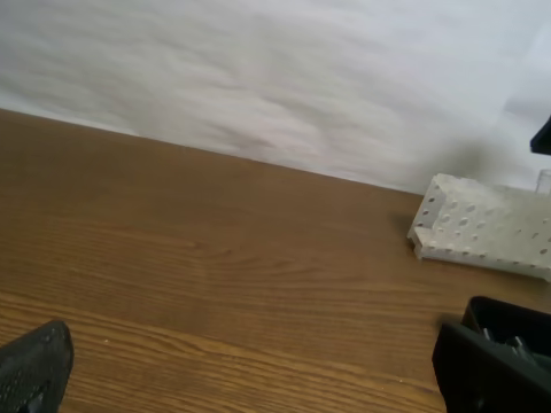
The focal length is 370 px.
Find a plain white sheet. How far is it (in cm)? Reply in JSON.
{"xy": [379, 92], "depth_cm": 56.2}
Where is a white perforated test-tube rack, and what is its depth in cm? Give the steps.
Pixel: (512, 230)
Edges: (495, 268), (510, 188)
Size in the image = sqrt((510 - 495)^2 + (268 - 188)^2) = 81 px
True size: about 10.1 cm
Depth = focal length * true size / size in the image = 370 * 10.1 / 81 = 46.1 cm
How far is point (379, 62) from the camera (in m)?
0.541
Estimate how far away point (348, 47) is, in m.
0.537
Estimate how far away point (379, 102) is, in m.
0.568
